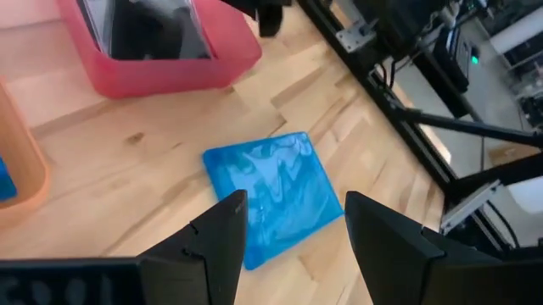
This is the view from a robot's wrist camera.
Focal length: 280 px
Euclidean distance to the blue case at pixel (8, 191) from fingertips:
239 millimeters.
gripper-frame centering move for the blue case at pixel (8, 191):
Left by 216 millimeters, down by 43 millimeters.
